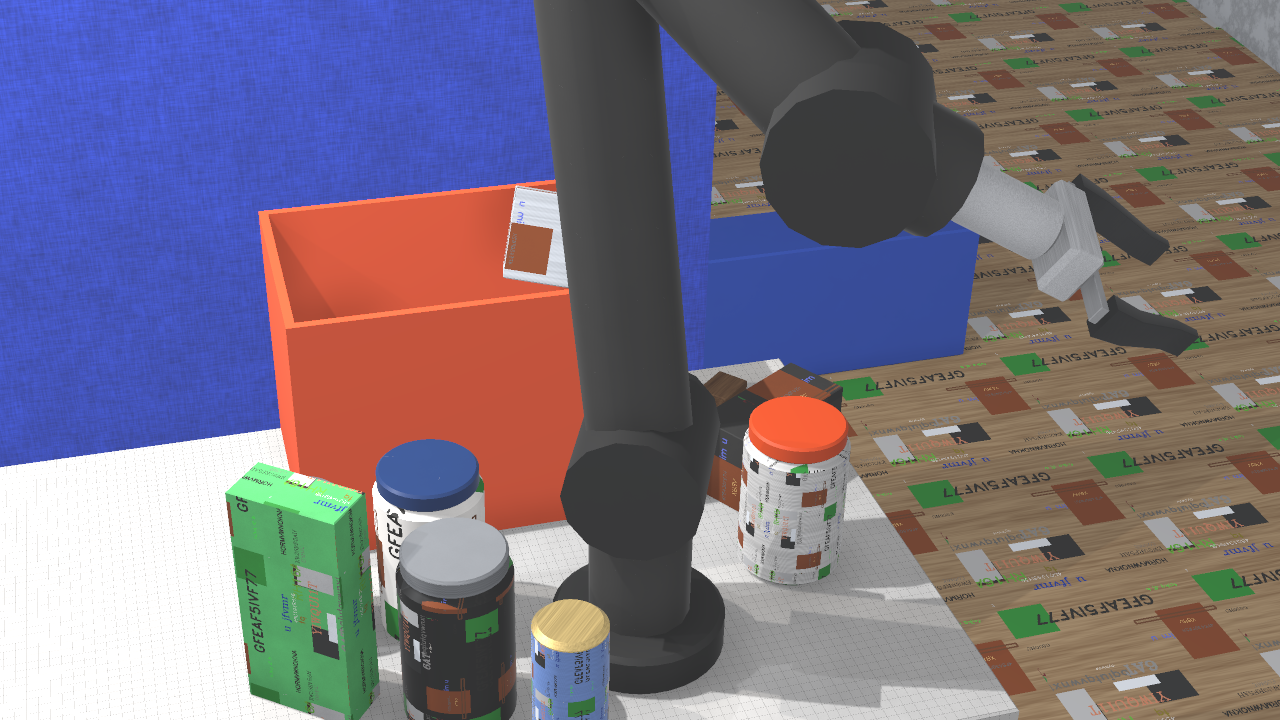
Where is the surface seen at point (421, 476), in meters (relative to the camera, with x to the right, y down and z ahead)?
(-0.161, 0.086, 1.297)

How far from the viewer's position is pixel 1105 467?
309.4cm

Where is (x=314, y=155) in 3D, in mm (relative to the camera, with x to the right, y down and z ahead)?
(-323, -203, 1751)

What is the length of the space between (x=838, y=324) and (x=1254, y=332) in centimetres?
87.9

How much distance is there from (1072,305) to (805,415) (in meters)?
2.311

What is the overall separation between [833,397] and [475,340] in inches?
13.43

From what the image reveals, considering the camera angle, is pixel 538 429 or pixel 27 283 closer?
pixel 538 429

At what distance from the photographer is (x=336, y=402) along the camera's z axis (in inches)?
54.10

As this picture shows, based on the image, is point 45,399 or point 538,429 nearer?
point 538,429

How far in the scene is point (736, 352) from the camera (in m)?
3.245

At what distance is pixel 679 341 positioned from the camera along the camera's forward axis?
1210mm

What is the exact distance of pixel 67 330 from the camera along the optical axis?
1772mm

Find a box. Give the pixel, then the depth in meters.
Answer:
(535, 239), 1.417 meters

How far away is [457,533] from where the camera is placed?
1.238 meters

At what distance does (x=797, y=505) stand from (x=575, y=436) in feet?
0.651

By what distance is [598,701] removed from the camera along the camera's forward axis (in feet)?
3.922

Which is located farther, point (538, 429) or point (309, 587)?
point (538, 429)

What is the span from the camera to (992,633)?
2.709 meters
